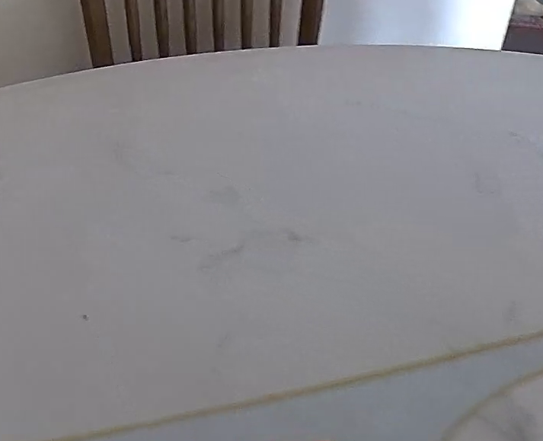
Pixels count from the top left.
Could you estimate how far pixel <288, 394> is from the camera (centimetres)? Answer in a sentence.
The camera is separated from pixel <288, 394> by 23.6 cm.

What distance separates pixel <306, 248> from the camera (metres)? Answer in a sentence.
Pixel <306, 248> lies at roughly 0.298 m from the camera.

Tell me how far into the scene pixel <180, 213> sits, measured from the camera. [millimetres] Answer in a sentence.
Pixel <180, 213> is at a depth of 315 mm.

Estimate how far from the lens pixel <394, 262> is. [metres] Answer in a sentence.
The distance between the lens and pixel <394, 262> is 0.293 m.

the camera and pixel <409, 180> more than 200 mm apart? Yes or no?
yes

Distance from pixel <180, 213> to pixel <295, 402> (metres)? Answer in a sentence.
Pixel <180, 213> lies at a distance from pixel <295, 402> of about 0.130 m.

